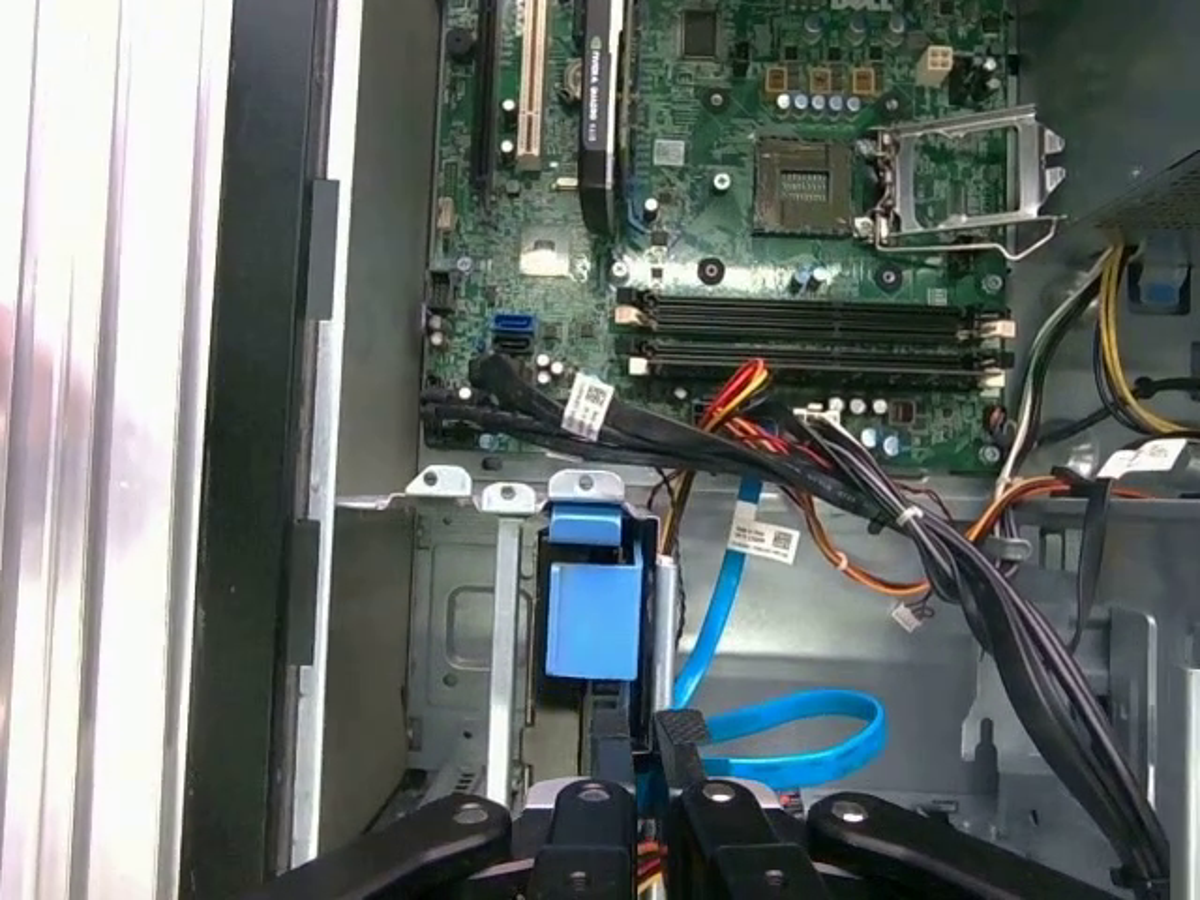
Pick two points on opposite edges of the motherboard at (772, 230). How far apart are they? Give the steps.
True size ≈ 23.3 cm
Edge pixels: (433, 222), (1001, 237)
Apparent size = √((1001 - 433)² + (237 - 222)²) = 568 px
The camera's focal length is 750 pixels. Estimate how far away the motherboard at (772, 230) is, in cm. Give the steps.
Depth = focal length × true size / apparent size = 750 × 23.3 / 568 = 30.8 cm
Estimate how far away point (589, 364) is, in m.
0.313
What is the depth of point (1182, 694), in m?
0.165
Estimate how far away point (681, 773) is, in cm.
12.9
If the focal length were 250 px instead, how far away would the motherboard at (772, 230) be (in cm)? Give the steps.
Depth = focal length × true size / apparent size = 250 × 23.3 / 568 = 10.3 cm
